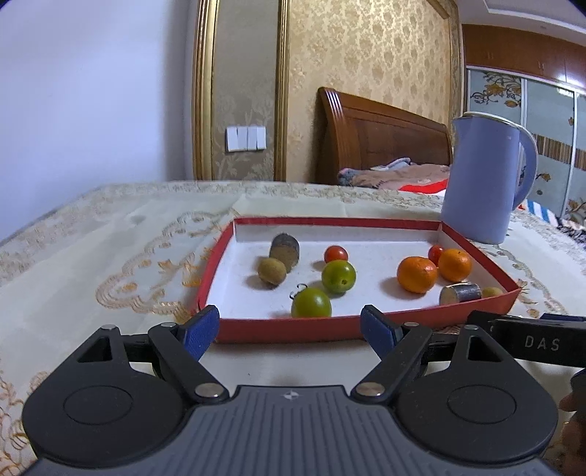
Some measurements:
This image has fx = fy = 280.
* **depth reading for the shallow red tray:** 20 cm
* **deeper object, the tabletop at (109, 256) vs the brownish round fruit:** The tabletop
